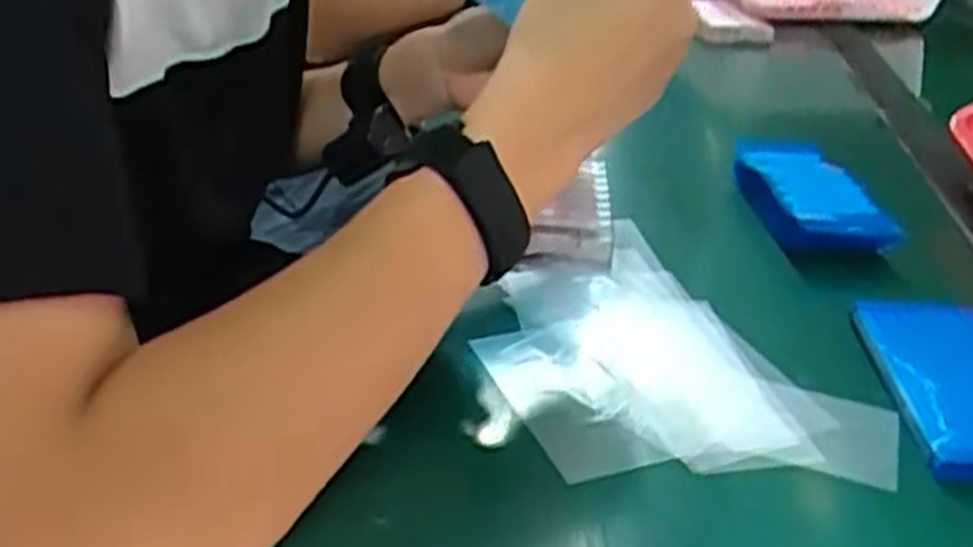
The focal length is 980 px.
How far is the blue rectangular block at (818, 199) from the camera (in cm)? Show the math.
Endpoints: (752, 144), (856, 254)
True span: about 9.2 cm
Span in the image = sqrt((856 - 752)^2 + (254 - 144)^2) = 151 px
Distance = focal length * true span / span in the image = 980 * 9.2 / 151 = 59.7 cm
